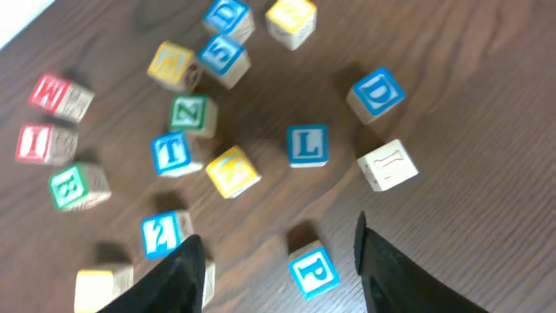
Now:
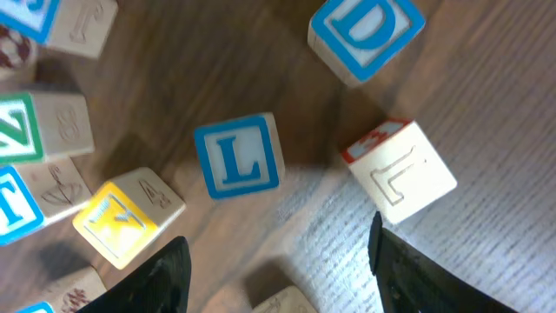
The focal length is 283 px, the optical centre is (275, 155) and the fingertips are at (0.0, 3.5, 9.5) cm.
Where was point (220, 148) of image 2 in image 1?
[299, 137]
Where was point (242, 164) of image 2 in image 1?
[309, 147]
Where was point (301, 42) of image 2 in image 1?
[342, 100]
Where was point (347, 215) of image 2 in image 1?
[357, 197]
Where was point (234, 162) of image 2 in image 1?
[305, 145]
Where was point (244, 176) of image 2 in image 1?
[309, 152]
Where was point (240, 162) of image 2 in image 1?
[308, 145]
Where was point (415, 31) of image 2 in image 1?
[400, 98]
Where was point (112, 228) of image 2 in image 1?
[230, 171]
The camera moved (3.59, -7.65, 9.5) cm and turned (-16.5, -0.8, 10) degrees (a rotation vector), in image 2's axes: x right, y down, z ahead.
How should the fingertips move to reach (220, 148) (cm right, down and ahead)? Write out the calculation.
In image 1: (299, 137)
Lens distortion: small
With the camera's turn undone = (299, 137) rotated by (16.5, 0.8, -10) degrees = (294, 47)
Parallax in y = 47 − 148 = -101 px
Pixels from centre = 47 − 155 = -108 px
Depth = (focal length × move down − pixels from centre × move ahead) / parallax = (283 × (-7.65) − (-108) × 9.5) / (-101) = (-2164.95 − (-1026)) / (-101) = -1138.95 / (-101) = 11.3 cm
Right of the camera = (x − centre x) × depth / focal length = (220 − 275) × 11.3 / 283 = -2.2 cm
Down from the camera = (y − centre y) × depth / focal length = (148 − 155) × 11.3 / 283 = -0.3 cm
From the fingertips = (right, down, depth) − fingertips = (-2.2, -0.3, 11.3) − (0.0, 3.5, 9.5) = (-2.2, -3.8, 1.8) cm
Between the fingers? no
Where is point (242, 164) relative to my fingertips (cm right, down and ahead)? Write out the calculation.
In image 1: (309, 147)
Lens distortion: small
With the camera's turn undone = (309, 147) rotated by (16.5, 0.8, -10) degrees = (306, 56)
Parallax in y = 56 − 164 = -108 px
Pixels from centre = 56 − 155 = -99 px
Depth = (focal length × move down − pixels from centre × move ahead) / parallax = (283 × (-7.65) − (-99) × 9.5) / (-108) = (-2164.95 − (-940.5)) / (-108) = -1224.45 / (-108) = 11.3 cm
Right of the camera = (x − centre x) × depth / focal length = (242 − 275) × 11.3 / 283 = -1.3 cm
Down from the camera = (y − centre y) × depth / focal length = (164 − 155) × 11.3 / 283 = 0.4 cm
From the fingertips = (right, down, depth) − fingertips = (-1.3, 0.4, 11.3) − (0.0, 3.5, 9.5) = (-1.3, -3.1, 1.8) cm
Between the fingers? no
